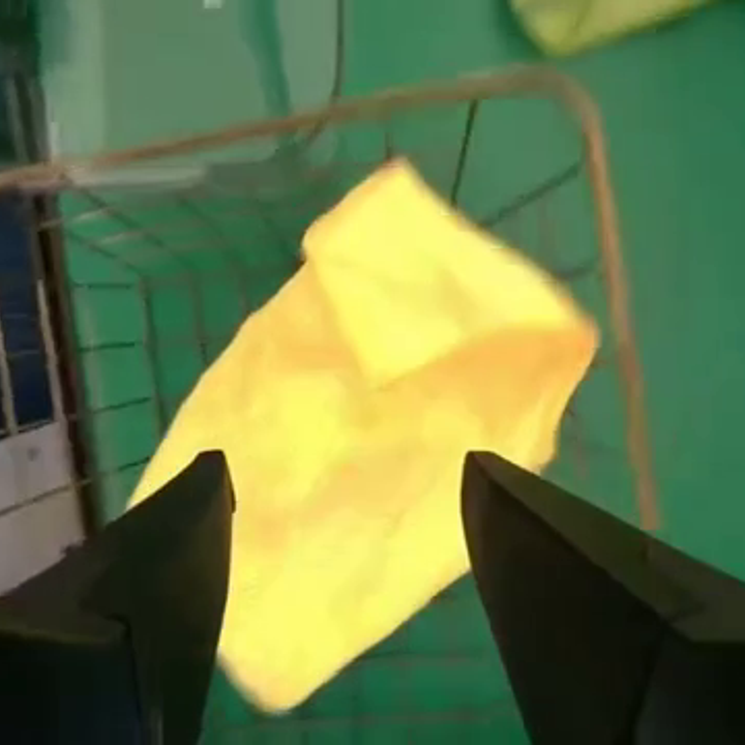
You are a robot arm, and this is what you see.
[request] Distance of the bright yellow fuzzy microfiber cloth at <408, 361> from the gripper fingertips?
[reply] 115 millimetres
